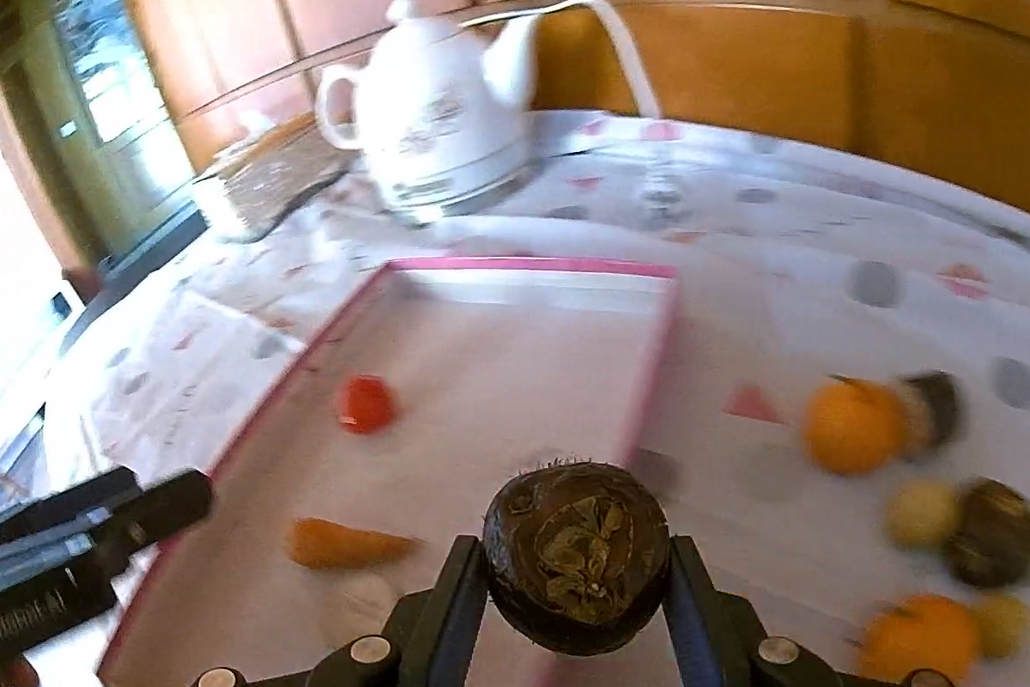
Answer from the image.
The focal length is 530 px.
If the arm carries something sideways from the small tan round fruit at (924, 507) to the white teapot, which direction does it move across the picture, left or right?
left
Were the photo reflected across its vertical midline, where would the small tan round fruit at (924, 507) end up, left or right?
left
If this were one lens of a stereo pair, which would show the smaller disparity between left and right images: the white teapot or the small tan round fruit at (924, 507)?
the white teapot
Working up from the photo's lower edge, would the white teapot be met sooner than the small tan round fruit at (924, 507)?
no
